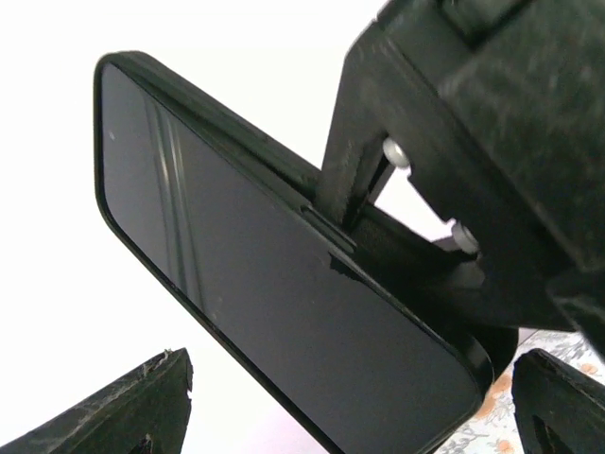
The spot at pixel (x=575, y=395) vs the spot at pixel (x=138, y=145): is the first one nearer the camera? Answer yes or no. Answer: Yes
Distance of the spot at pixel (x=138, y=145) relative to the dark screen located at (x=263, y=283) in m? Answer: 0.061 metres
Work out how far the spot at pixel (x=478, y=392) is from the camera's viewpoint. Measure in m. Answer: 0.084 metres
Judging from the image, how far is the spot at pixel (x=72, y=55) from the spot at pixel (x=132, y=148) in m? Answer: 0.294 metres
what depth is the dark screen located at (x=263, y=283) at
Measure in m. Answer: 0.118 metres
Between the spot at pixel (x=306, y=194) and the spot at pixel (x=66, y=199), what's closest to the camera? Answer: The spot at pixel (x=306, y=194)
